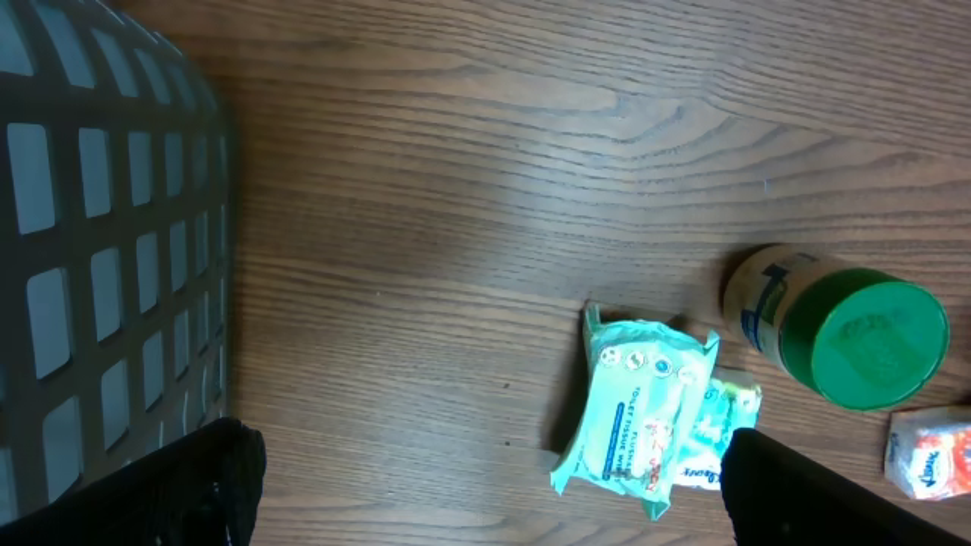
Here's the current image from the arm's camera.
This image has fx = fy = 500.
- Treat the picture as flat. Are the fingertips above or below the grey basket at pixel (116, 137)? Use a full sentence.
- The fingertips appear below the grey basket at pixel (116, 137) in the picture.
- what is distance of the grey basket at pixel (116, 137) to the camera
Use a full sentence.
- The camera is separated from the grey basket by 13.9 centimetres.
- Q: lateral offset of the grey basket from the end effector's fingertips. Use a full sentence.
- In the left-right direction, the grey basket is displaced from the claw by 10.5 centimetres to the left.
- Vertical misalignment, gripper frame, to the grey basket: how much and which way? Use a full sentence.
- Measured in the wrist cam image, the grey basket's vertical distance from the end effector's aim line is 4.6 centimetres up.
